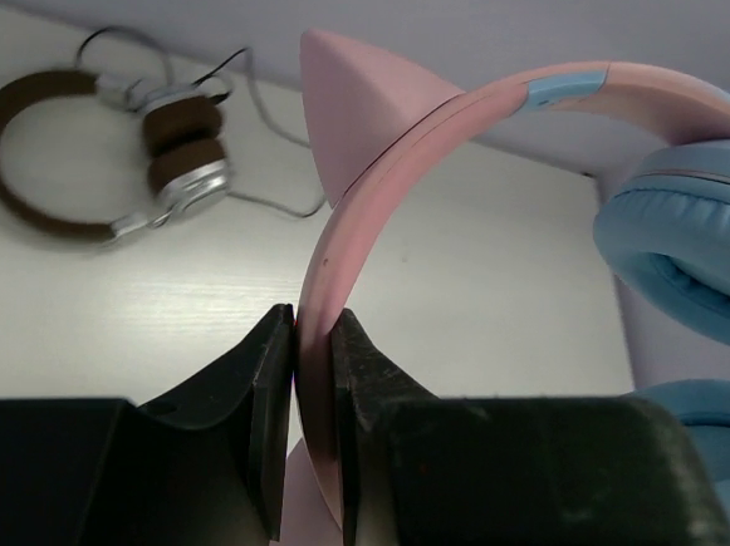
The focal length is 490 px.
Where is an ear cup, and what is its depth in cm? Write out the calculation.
Pixel: (190, 119)
Edge pixels: (144, 136), (219, 112)
Size in the image = √((219 − 144)² + (136 − 112)²) = 79 px
True size ≈ 6.8 cm
Distance from the camera = focal length × true size / size in the image = 490 × 6.8 / 79 = 42.2 cm
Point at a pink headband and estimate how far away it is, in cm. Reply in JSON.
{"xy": [385, 119], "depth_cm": 12.5}
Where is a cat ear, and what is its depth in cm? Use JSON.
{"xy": [366, 94], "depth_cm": 13.0}
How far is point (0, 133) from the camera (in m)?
0.40
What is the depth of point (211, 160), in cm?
41.8
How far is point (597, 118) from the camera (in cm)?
69.3
